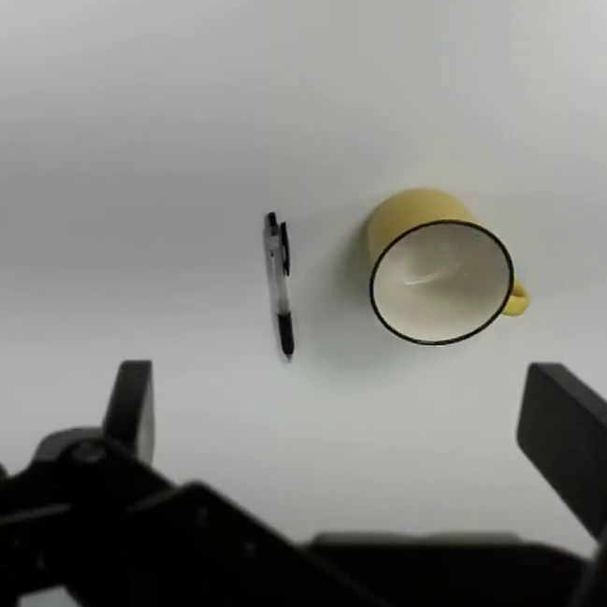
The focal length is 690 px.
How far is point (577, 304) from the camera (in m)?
0.573
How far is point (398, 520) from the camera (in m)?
0.717
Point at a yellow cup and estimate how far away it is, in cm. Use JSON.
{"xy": [444, 285], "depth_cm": 53.9}
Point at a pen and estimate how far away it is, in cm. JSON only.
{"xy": [273, 229], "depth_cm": 55.3}
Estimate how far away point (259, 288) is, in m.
0.587
